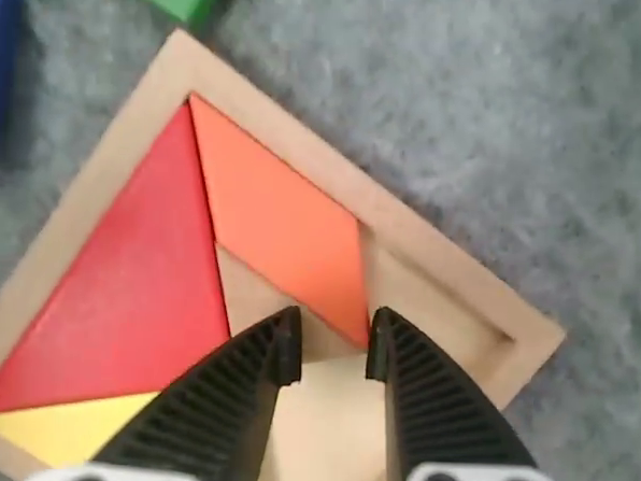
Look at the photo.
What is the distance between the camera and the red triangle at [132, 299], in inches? I'd say 5.0 in.
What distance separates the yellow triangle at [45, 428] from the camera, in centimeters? The yellow triangle at [45, 428] sits about 13.4 cm away.
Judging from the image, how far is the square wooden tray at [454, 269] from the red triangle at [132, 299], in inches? roughly 3.3 in
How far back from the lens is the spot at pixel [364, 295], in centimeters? Around 13.1 cm.
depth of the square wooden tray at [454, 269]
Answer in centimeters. It's roughly 12.8 cm from the lens.
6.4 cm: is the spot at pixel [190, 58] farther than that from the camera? yes
